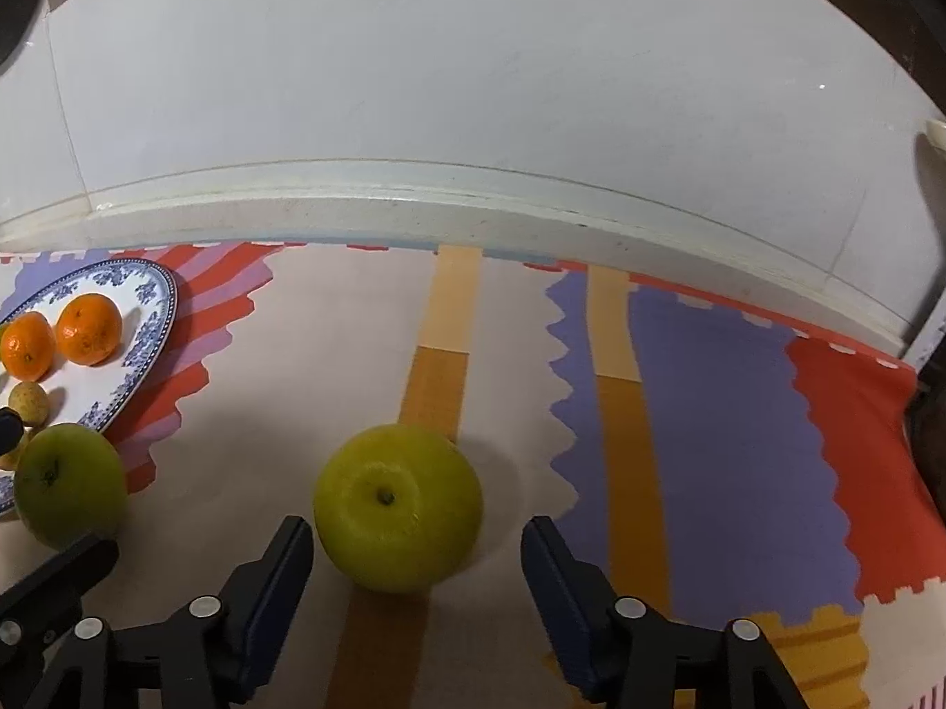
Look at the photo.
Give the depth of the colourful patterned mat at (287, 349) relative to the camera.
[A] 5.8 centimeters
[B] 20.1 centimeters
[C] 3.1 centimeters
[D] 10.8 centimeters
B
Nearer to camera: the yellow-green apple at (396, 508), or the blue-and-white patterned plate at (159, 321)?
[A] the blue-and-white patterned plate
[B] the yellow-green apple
B
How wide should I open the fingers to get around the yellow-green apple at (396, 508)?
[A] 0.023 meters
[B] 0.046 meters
B
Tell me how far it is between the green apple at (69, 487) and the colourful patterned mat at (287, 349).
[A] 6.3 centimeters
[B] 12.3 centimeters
B
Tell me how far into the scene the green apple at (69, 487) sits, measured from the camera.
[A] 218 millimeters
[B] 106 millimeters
B
